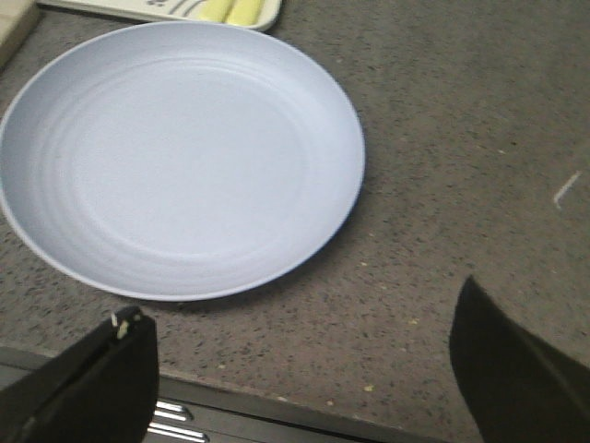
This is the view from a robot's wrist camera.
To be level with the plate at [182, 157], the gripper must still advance 21 centimetres.
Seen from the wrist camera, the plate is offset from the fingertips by 8 centimetres to the left.
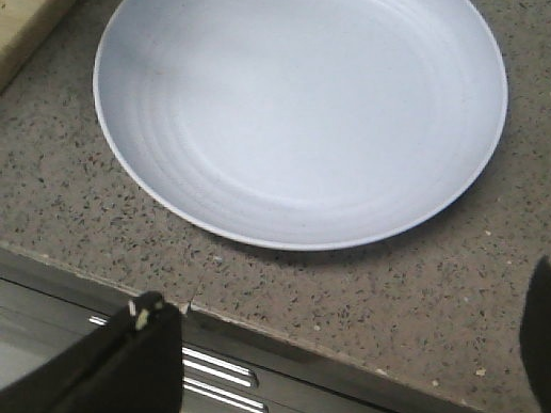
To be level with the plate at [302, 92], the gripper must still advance 22 centimetres.
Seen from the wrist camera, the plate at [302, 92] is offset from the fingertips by 3 centimetres to the left.
